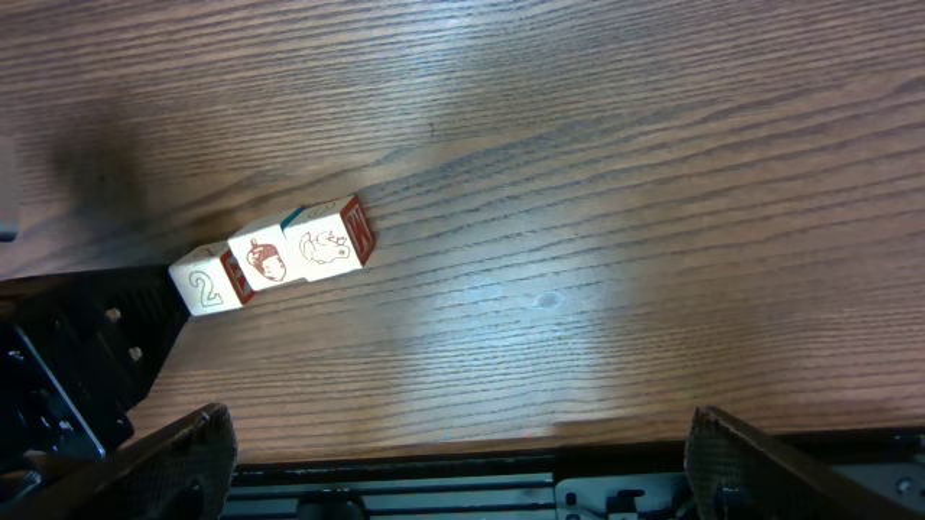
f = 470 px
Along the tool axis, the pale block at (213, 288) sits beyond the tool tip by 13.8 cm.
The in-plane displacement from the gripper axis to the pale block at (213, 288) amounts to 12.6 cm to the left and 4.2 cm down.
